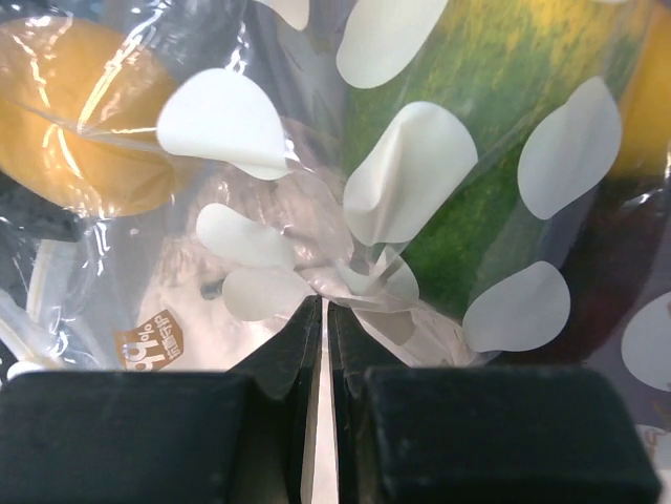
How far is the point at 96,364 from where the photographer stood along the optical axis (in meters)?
0.17

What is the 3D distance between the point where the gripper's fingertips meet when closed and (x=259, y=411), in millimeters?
105

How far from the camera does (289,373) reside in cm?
8.1

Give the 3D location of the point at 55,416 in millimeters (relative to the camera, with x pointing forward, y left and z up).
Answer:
(33, 22, -13)

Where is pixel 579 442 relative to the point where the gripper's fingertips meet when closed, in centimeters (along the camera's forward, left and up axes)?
(-11.8, -2.1, 0.4)

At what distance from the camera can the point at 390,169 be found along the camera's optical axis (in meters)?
0.10

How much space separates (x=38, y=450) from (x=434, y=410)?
0.101 ft

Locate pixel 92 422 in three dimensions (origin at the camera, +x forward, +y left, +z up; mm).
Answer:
(32, 19, -13)

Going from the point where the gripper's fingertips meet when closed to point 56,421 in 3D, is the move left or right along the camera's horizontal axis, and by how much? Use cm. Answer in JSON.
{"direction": "left", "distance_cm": 2.0}

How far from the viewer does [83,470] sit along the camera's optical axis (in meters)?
0.03

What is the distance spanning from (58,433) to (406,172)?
88 millimetres

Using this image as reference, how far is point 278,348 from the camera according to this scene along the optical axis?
0.314 ft

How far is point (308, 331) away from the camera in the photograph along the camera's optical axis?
11.0 centimetres

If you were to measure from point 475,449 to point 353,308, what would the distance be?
105 mm

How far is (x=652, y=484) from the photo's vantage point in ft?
0.10

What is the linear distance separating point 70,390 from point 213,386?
12 millimetres

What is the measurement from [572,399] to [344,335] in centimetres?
7.5

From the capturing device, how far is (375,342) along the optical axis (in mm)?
99

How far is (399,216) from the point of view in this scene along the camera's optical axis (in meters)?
0.11

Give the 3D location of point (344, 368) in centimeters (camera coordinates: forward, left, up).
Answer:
(8.6, -0.3, -2.3)
